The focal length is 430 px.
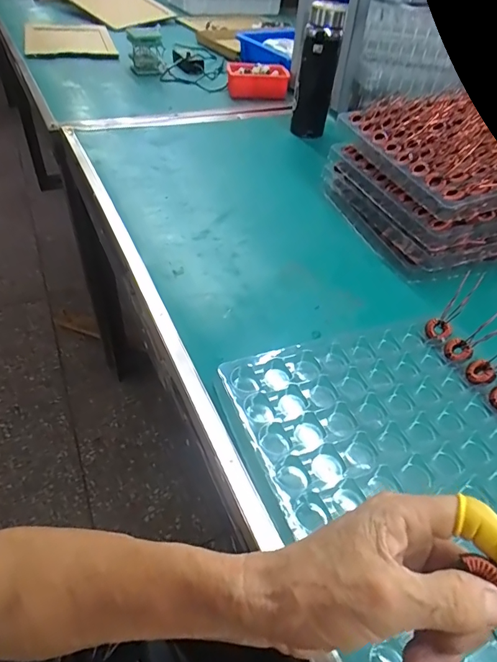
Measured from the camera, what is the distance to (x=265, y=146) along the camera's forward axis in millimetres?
883

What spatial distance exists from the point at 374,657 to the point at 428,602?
0.132 meters

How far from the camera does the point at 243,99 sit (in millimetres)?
1062

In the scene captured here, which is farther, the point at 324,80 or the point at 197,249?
the point at 324,80

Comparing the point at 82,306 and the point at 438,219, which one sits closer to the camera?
the point at 438,219

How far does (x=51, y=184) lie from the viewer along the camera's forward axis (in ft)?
6.765

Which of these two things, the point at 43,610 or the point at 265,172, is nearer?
the point at 43,610

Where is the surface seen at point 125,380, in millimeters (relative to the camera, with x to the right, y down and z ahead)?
(-364, 147, 1274)

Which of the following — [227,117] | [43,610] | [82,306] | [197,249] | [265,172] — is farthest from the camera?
[82,306]

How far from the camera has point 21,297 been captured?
1.499 m

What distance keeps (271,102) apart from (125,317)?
645 mm

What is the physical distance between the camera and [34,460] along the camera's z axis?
1.087 m

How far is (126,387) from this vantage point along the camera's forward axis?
127.8cm

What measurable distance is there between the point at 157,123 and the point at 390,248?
560 millimetres

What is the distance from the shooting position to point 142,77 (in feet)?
3.908

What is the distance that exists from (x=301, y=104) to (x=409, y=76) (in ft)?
0.800

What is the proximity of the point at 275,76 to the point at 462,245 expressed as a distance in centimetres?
75.3

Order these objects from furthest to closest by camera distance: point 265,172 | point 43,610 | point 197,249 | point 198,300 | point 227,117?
point 227,117 > point 265,172 > point 197,249 > point 198,300 > point 43,610

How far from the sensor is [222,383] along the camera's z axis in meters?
0.409

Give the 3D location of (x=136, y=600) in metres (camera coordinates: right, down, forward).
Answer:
(-0.061, 0.147, 0.236)

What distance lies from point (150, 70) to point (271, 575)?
129.5cm

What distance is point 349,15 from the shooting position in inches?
34.20

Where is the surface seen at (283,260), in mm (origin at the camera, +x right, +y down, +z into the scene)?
(49, -98, 603)
